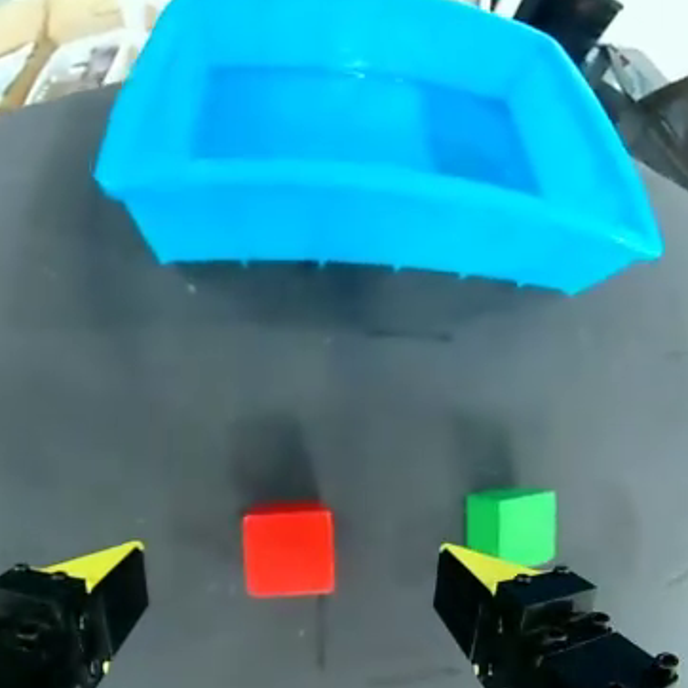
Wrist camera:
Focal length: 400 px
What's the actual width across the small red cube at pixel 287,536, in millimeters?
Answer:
30 millimeters
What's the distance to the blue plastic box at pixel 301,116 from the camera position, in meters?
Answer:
0.182 meters
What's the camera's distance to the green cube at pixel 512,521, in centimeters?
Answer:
13.5 centimeters
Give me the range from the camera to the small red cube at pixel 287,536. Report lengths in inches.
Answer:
5.1 inches
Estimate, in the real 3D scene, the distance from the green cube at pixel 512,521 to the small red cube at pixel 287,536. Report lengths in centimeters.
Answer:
8.7 centimeters
